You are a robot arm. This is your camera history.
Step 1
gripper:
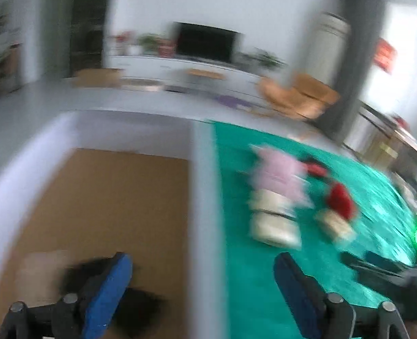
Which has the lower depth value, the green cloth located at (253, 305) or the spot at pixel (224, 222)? green cloth located at (253, 305)
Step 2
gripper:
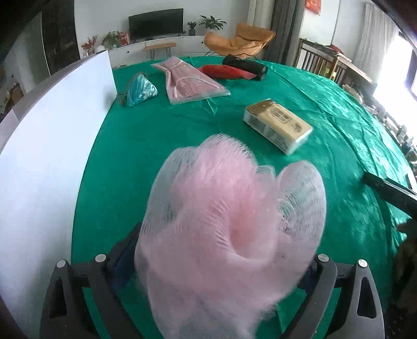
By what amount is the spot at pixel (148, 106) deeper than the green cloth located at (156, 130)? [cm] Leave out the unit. 3.2
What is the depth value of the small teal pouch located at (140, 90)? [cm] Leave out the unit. 19.9
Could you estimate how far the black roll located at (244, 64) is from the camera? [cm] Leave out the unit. 28.5
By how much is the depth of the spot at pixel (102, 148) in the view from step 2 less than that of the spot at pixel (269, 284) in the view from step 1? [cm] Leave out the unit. 11.0
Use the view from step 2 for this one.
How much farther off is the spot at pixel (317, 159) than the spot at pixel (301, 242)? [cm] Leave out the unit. 8.5
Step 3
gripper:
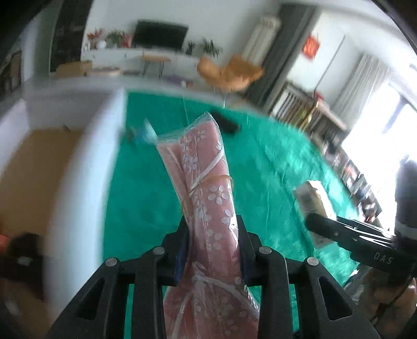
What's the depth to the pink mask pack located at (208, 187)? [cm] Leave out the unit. 9.6
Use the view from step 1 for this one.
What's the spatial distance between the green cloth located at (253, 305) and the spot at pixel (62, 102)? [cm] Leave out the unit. 272.8
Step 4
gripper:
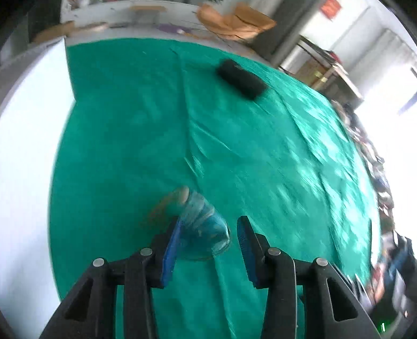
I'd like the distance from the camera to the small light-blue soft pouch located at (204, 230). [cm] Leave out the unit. 11.3
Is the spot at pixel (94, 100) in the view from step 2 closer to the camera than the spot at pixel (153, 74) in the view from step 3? yep
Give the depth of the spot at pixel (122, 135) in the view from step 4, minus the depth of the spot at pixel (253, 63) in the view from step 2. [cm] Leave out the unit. -10.8
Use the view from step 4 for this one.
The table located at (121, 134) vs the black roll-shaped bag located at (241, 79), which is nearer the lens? table
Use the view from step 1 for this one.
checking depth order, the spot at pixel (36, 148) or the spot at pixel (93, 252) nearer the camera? spot at pixel (93, 252)
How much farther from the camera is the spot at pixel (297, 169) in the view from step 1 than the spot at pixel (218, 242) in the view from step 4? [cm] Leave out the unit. 31.1
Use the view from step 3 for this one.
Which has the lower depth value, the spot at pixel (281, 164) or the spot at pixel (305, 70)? spot at pixel (281, 164)
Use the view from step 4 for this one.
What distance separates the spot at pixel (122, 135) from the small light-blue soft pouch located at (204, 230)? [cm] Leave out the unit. 14.2
